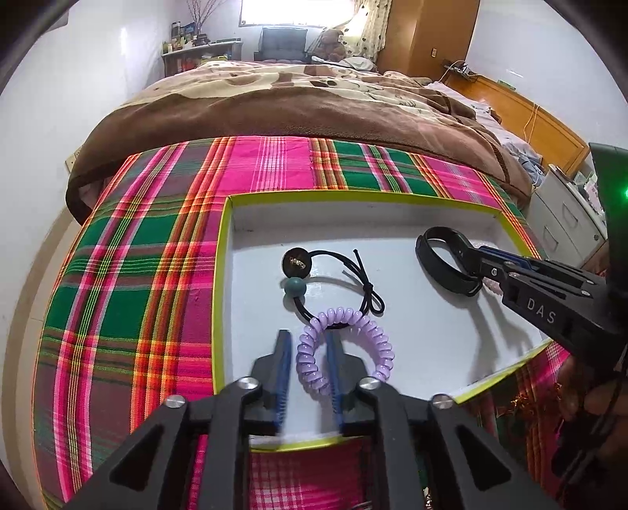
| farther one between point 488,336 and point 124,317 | Point 488,336. |
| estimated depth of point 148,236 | 165 mm. |
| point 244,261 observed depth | 161 mm. |
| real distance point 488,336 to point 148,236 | 283 mm. |
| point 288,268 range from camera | 149 mm. |
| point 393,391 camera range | 73 mm. |
